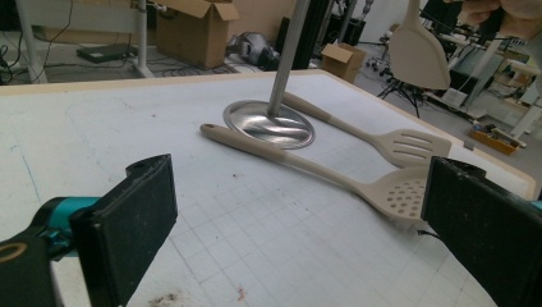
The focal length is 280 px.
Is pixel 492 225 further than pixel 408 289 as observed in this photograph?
No

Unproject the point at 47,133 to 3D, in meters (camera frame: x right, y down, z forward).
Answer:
(-0.244, -0.021, 0.300)

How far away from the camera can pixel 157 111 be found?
1.289ft

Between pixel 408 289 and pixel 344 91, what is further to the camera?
pixel 344 91

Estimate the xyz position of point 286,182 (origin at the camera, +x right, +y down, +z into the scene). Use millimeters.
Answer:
(19, 35, 334)

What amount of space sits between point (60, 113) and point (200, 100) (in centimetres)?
18.8

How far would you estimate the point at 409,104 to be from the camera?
2.963 m

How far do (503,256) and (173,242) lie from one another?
22.0 cm

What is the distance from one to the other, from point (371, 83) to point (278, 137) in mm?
3198

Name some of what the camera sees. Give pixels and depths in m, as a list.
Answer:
- skimmer (358,186): 0.343 m

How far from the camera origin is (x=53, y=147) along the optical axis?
28.4 centimetres

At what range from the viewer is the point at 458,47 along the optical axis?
11.221ft

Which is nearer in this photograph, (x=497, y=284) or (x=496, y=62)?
(x=497, y=284)

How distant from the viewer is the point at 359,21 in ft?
11.474

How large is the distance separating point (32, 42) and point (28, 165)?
5.656 feet

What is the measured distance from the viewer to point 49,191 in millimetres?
240

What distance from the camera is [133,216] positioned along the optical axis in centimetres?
6.9

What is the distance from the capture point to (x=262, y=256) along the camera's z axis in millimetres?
240
